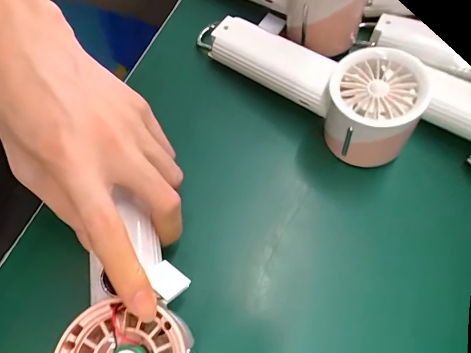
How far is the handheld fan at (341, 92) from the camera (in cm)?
27.5
